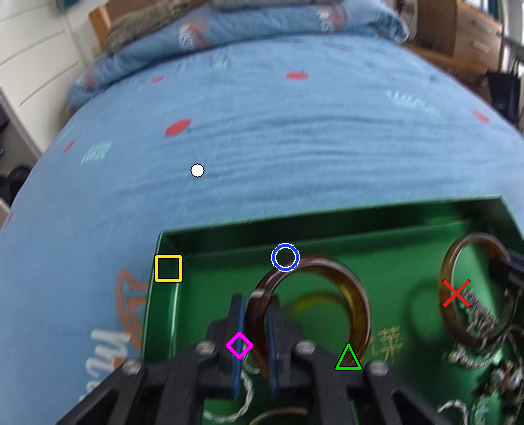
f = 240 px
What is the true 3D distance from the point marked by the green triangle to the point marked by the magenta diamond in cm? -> 7.4 centimetres
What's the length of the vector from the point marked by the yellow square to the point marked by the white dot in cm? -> 12.7 centimetres
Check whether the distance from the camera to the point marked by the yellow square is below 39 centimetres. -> yes
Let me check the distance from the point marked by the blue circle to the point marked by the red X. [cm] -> 13.8 centimetres
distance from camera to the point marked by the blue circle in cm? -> 16.6 centimetres
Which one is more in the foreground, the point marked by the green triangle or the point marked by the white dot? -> the point marked by the green triangle
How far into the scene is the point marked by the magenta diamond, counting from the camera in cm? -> 7.4 centimetres
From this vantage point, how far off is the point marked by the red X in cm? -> 12.7 centimetres
